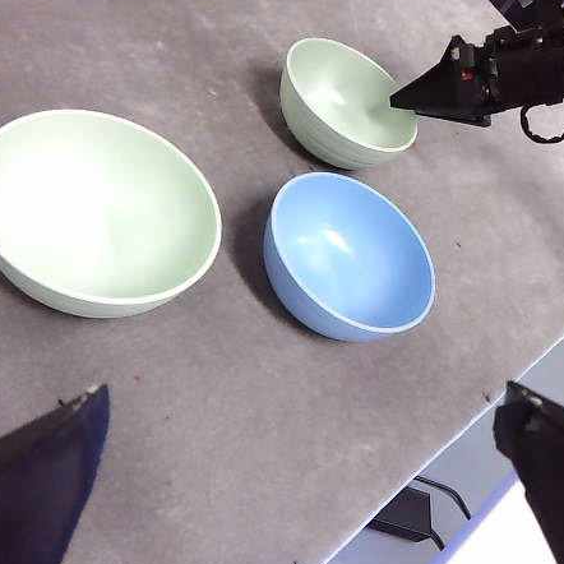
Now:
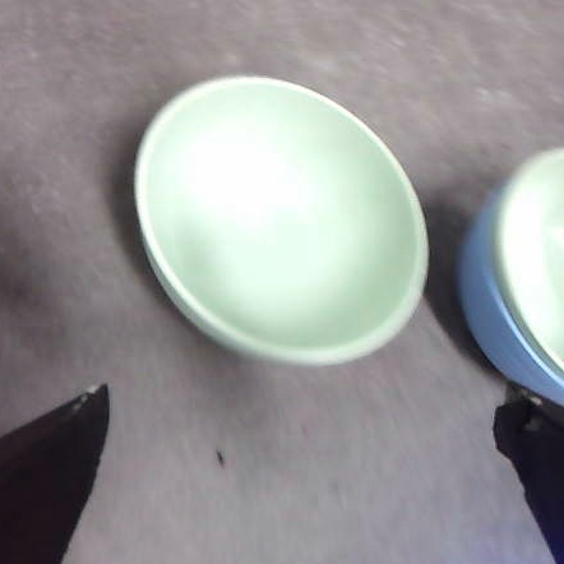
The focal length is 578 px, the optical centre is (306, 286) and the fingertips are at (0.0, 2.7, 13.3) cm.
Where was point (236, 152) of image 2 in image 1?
[57, 170]
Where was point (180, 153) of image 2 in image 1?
[6, 170]
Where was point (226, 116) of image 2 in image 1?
[43, 142]
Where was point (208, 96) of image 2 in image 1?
[23, 125]
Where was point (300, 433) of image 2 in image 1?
[133, 381]
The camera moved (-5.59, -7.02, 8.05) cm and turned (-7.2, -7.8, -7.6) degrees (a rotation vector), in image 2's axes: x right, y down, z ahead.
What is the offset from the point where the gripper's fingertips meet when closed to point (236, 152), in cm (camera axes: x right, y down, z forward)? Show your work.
In image 1: (57, 170)
Lens distortion: small
Without the rotation = (57, 170) rotated by (7.2, 7.8, 7.6) degrees = (160, 73)
Shift in y = 73 - 152 = -79 px
Pixels from centre = 73 - 286 = -213 px
Depth = (focal length * move down - pixels from centre * move ahead) / shift = (578 * (-7.02) - (-213) * 8.05) / (-79) = (-4057.56 - (-1714.65)) / (-79) = -2342.91 / (-79) = 29.7 cm
Right of the camera = (x - centre x) * depth / focal length = (236 - 306) * 29.7 / 578 = -3.6 cm
Down from the camera = (y - centre y) * depth / focal length = (152 - 286) * 29.7 / 578 = -6.9 cm
Offset = (right, down, depth) - fingertips = (-3.6, -6.9, 29.7) - (0.0, 2.7, 13.3) = (-3.6, -9.6, 16.4) cm
Would closing now pinch that exact spot? no
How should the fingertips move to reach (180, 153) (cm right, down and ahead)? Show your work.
In image 1: (6, 170)
Lens distortion: small
Without the rotation = (6, 170) rotated by (7.2, 7.8, 7.6) degrees = (113, 68)
Shift in y = 68 - 153 = -85 px
Pixels from centre = 68 - 286 = -218 px
Depth = (focal length * move down - pixels from centre * move ahead) / shift = (578 * (-7.02) - (-218) * 8.05) / (-85) = (-4057.56 - (-1754.9)) / (-85) = -2302.66 / (-85) = 27.1 cm
Right of the camera = (x - centre x) * depth / focal length = (180 - 306) * 27.1 / 578 = -5.9 cm
Down from the camera = (y - centre y) * depth / focal length = (153 - 286) * 27.1 / 578 = -6.2 cm
Offset = (right, down, depth) - fingertips = (-5.9, -6.2, 27.1) - (0.0, 2.7, 13.3) = (-5.9, -8.9, 13.8) cm
Would closing now pinch that exact spot? no
